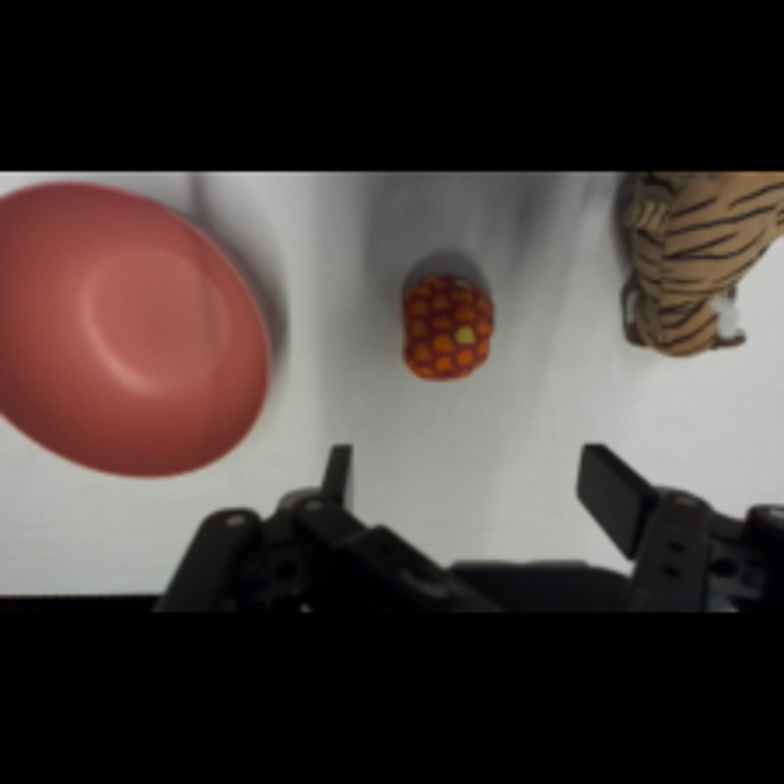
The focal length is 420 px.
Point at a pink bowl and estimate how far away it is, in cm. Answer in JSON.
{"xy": [127, 330], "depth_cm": 29.1}
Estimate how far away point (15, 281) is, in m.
0.25
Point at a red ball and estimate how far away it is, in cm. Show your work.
Pixel: (449, 327)
Endpoints: (448, 274), (448, 379)
Span in the image = 379 - 274 = 105 px
Physical span ≈ 6.4 cm
Depth = focal length * physical span / span in the image = 420 * 6.4 / 105 = 25.6 cm
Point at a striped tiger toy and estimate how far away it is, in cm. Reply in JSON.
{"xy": [698, 260], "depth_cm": 22.4}
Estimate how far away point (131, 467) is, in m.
0.28
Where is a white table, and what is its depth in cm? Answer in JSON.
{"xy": [526, 404], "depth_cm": 32.4}
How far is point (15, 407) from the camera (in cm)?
26.1
